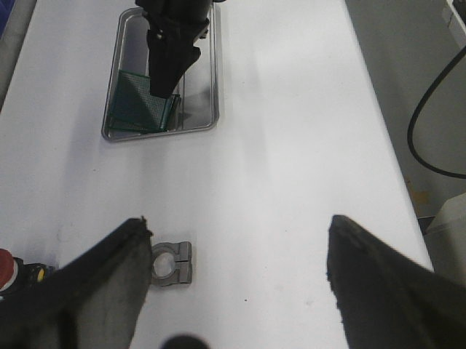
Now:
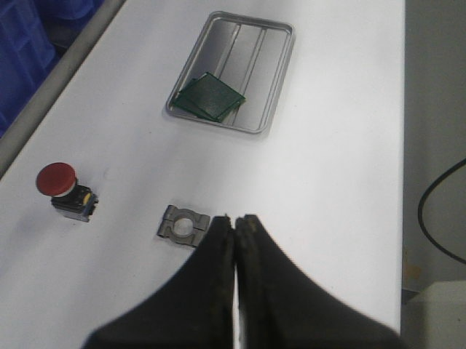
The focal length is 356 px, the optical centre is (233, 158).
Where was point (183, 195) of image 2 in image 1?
[153, 227]
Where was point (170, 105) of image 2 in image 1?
[107, 131]
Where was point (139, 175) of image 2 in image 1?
[97, 223]
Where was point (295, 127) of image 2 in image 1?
[251, 106]
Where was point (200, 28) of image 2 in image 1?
[113, 34]
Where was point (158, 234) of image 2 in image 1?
hidden
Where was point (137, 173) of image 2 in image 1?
[94, 221]
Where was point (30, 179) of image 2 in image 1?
out of view
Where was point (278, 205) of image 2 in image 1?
[261, 200]
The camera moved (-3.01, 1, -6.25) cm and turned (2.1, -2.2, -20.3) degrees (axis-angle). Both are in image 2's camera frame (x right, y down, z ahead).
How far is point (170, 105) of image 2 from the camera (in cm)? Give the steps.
In image 1: (107, 131)
Lens distortion: small
Without the rotation = (107, 131) rotated by (-2.1, 2.2, 20.3) degrees = (137, 105)
Disparity in x = 137 - 170 = -33 px
Pixels from centre = 137 - 233 = -96 px
Depth = (focal length * move right - pixels from centre * move ahead) / disparity = (356 * (-3.01) - (-96) * (-6.25)) / (-33) = (-1071.56 - 600) / (-33) = -1671.56 / (-33) = 50.7 cm
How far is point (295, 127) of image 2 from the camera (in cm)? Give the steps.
In image 1: (251, 106)
Lens distortion: small
Without the rotation = (251, 106) rotated by (-2.1, 2.2, 20.3) degrees = (279, 131)
Disparity in x = 279 - 295 = -16 px
Pixels from centre = 279 - 233 = 46 px
Depth = (focal length * move right - pixels from centre * move ahead) / disparity = (356 * (-3.01) - 46 * (-6.25)) / (-16) = (-1071.56 - (-287.5)) / (-16) = -784.06 / (-16) = 49.0 cm
